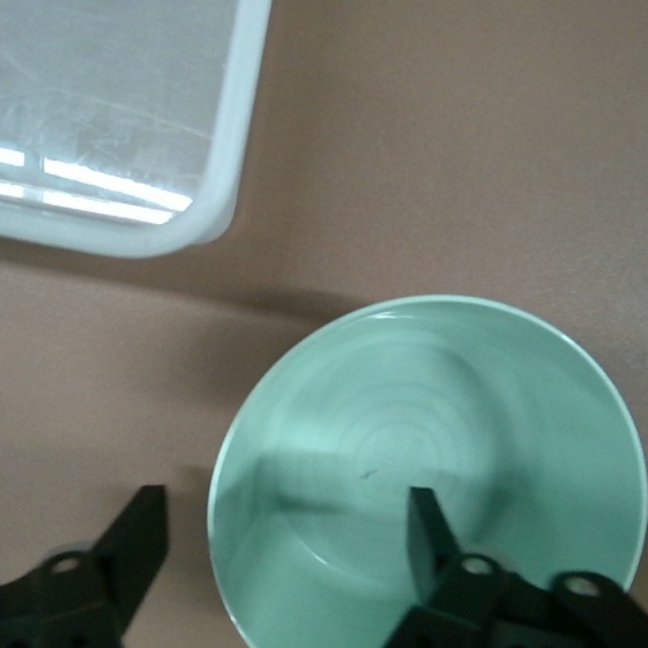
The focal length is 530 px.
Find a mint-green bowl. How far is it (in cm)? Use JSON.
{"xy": [463, 397], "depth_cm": 17.9}
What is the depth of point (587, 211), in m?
0.180
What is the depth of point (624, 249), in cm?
18.3
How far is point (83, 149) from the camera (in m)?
0.164
